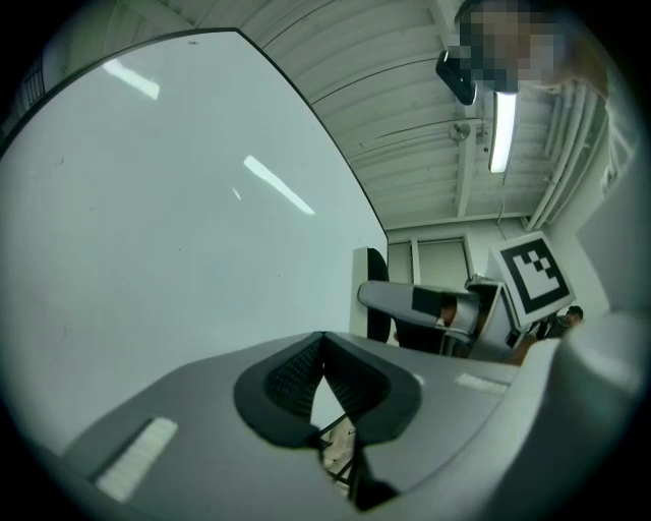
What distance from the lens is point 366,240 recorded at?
587 millimetres

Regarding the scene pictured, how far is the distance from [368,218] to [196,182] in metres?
0.611

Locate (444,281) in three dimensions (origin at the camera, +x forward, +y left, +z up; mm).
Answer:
(1737, -1563, -281)

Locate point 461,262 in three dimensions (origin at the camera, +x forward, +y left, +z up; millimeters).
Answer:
(1713, -1858, -25)

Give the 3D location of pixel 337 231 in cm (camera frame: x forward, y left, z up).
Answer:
(40.3, -2.9, 7.7)

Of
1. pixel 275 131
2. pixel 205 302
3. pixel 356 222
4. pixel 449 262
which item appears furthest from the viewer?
pixel 449 262

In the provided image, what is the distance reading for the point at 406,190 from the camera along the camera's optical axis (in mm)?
1804

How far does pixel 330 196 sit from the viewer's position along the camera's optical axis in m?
0.390

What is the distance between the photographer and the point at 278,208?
24.4 cm

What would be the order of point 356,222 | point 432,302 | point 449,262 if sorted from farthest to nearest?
point 449,262, point 356,222, point 432,302

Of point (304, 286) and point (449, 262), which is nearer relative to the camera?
point (304, 286)

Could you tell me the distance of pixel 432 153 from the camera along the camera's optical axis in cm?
125.5

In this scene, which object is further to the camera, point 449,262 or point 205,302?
point 449,262

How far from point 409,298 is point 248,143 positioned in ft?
0.983

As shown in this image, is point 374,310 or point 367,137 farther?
point 367,137

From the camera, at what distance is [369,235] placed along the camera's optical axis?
625mm

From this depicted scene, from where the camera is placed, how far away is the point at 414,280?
1.872 m

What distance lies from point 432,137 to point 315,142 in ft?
5.318

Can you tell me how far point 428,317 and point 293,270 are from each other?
0.703 ft

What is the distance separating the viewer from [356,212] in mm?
533

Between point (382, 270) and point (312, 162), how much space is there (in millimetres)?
312

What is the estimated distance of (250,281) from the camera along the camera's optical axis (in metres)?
0.195

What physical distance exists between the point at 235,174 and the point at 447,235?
2.527 m
